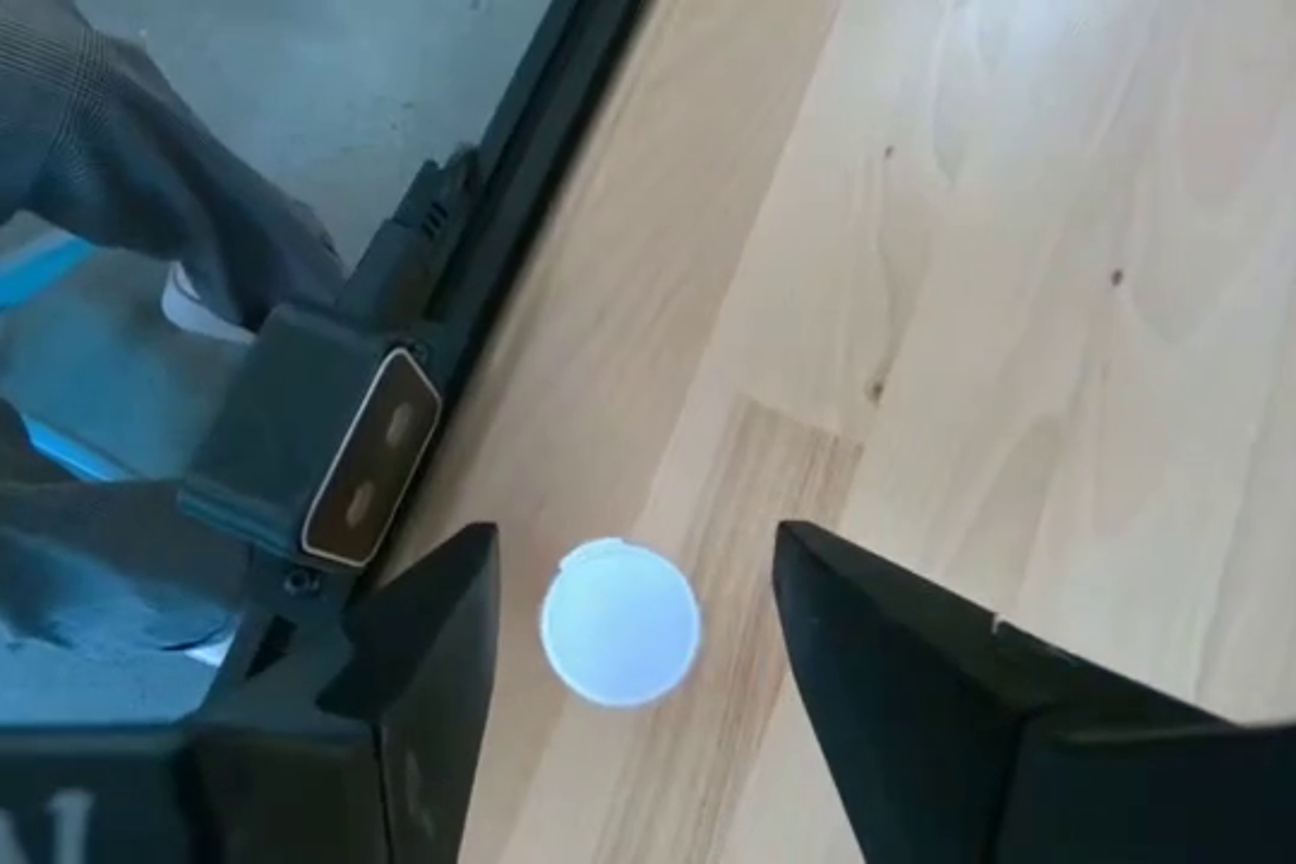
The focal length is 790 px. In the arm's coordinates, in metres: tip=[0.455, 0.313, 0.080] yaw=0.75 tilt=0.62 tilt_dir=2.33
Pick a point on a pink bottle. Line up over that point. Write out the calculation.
Pink bottle: pixel (620, 622)
Spot straight below the gripper: (634, 578)
Offset right in the picture ≈ -0.003 m
Offset up in the picture ≈ -0.007 m
Picture right, in the arm's axes = (cos(yaw), sin(yaw)) = (cos(0.75), sin(0.75)) = (0.732, 0.682)
Picture up, in the arm's axes = (-sin(yaw), cos(yaw)) = (-0.682, 0.732)
Move = offset right · picture right + offset up · picture up = -0.003 · (0.732, 0.682) + (-0.007) · (-0.682, 0.732) = (0.003, -0.007) m
New position = tip + move = (0.455, 0.313) + (0.003, -0.007) = (0.458, 0.306) m
Length of the move = √(0.003² + (-0.007)²) = 0.008 m
Lined up before the move (within 0.02 m)? 0.008 < 0.02, so yes
